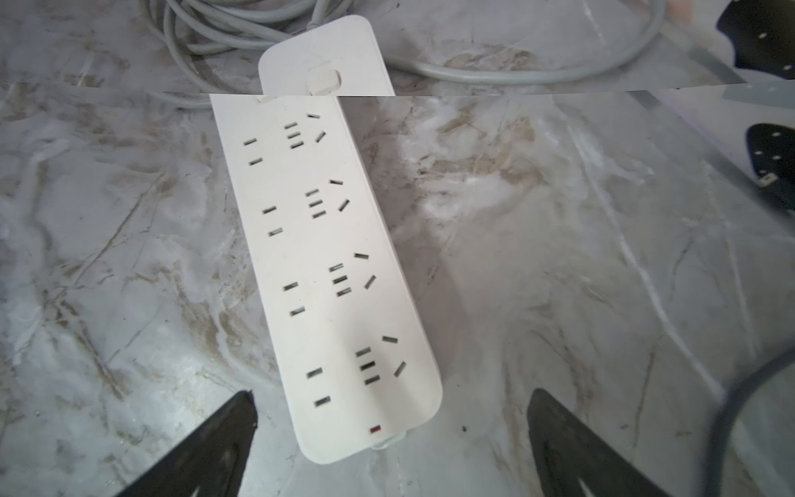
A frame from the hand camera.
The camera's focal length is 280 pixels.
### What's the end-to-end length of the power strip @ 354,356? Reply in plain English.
It measures roughly 17.2 centimeters.

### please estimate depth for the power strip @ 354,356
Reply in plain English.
Depth: 12.3 centimeters.

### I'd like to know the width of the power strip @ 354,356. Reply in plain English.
About 6.8 centimeters, judging by the image.

